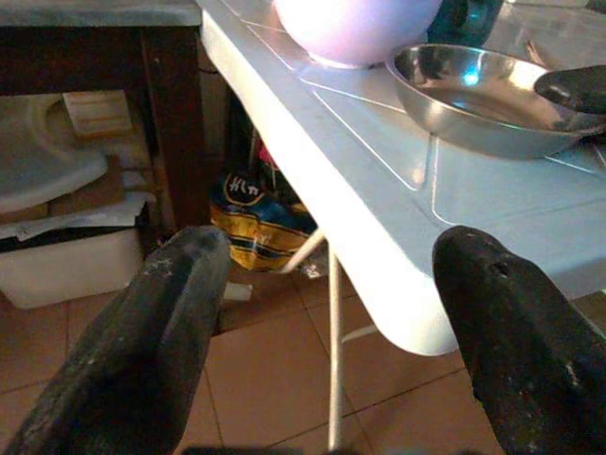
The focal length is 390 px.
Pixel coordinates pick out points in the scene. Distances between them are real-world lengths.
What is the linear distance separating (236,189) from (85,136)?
1.224 ft

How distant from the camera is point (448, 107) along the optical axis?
217mm

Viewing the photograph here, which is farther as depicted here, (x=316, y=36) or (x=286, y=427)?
(x=286, y=427)

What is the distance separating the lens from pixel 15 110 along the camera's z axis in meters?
0.932

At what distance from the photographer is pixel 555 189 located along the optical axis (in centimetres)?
21.2

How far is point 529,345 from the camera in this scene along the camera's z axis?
2.43 inches

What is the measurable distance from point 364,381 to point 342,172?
748 millimetres

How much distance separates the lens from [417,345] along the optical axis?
16.0 cm

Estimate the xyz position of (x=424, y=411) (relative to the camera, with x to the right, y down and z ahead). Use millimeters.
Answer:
(253, 397, 816)

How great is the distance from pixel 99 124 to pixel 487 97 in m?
0.882

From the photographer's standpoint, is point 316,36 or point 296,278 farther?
point 296,278

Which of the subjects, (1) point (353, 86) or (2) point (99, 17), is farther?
(2) point (99, 17)

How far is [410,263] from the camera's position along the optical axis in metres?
0.155

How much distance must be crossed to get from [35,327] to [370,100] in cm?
93.9

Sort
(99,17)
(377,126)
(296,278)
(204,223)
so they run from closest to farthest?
(377,126), (99,17), (204,223), (296,278)

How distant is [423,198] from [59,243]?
82.1 centimetres

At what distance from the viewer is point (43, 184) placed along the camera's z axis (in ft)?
2.599

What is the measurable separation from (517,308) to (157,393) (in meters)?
0.061

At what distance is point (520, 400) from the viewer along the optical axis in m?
0.063

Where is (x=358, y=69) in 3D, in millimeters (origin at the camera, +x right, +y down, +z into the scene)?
(43, -124, 312)

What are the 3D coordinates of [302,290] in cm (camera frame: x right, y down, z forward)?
(-0.7, 17.2, 100.7)

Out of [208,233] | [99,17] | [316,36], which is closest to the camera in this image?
[208,233]

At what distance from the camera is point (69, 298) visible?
91.3 centimetres
